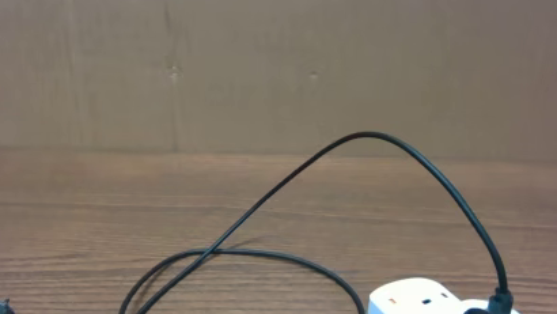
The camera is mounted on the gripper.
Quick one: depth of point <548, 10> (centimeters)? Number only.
55.0
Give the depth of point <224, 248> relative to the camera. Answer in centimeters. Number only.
42.9
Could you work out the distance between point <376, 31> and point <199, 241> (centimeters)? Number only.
34.2
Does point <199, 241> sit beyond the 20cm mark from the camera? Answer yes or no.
yes
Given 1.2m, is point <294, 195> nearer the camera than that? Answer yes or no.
yes
